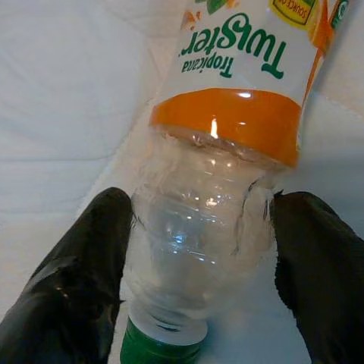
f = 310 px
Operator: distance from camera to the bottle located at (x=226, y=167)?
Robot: Estimated at 0.093 metres.
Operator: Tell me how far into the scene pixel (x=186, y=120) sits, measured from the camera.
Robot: I'd estimate 0.090 metres.
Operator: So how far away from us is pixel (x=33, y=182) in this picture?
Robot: It's 0.133 metres away.
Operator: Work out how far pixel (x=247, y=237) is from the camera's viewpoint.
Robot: Approximately 0.096 metres.
